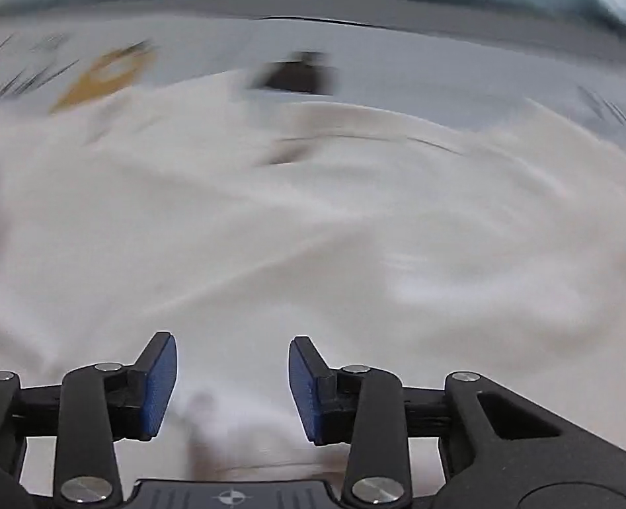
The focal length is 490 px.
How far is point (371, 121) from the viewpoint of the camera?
0.338 meters

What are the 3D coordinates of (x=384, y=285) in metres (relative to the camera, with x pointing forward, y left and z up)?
(0.253, -0.037, -0.016)

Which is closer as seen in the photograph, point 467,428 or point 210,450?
point 467,428

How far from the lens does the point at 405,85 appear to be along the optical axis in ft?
1.203

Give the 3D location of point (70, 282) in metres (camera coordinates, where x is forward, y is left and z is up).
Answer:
(0.255, 0.135, -0.017)

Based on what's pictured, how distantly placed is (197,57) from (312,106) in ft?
0.431

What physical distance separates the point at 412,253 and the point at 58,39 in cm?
44.4

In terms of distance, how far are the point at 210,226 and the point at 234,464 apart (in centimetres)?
14.0

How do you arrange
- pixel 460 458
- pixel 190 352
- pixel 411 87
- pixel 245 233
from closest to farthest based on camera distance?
pixel 460 458 < pixel 190 352 < pixel 245 233 < pixel 411 87

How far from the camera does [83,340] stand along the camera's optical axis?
0.758 feet

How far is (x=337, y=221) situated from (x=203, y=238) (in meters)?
0.076

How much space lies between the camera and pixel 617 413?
0.199 m

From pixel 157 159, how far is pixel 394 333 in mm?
195

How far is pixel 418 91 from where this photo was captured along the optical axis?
14.21 inches

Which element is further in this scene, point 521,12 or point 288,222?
point 521,12

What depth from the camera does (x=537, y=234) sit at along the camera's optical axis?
271 mm

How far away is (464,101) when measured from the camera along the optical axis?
1.156 ft

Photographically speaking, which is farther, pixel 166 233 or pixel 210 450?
pixel 166 233

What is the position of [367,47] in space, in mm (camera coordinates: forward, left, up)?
(404, -52, 177)

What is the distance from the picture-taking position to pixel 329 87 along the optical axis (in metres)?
0.366

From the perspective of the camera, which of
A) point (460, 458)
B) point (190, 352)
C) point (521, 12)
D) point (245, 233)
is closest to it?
point (460, 458)

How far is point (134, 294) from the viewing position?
25.0 centimetres

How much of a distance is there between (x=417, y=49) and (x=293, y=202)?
0.210 m
